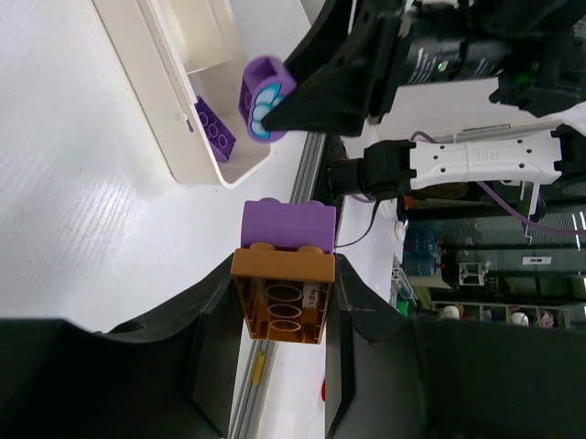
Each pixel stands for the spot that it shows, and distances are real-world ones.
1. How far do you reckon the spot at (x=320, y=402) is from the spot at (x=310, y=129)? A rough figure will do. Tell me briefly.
~46 centimetres
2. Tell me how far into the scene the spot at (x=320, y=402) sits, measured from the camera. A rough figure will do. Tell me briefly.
Estimated at 57 centimetres.
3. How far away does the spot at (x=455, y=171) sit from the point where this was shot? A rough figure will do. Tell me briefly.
Maybe 51 centimetres.
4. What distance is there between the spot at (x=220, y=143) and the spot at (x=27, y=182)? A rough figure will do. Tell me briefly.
That's roughly 18 centimetres.
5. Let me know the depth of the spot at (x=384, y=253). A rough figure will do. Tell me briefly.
Its depth is about 94 centimetres.
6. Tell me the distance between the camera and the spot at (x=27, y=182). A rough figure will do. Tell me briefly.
Looks like 23 centimetres.
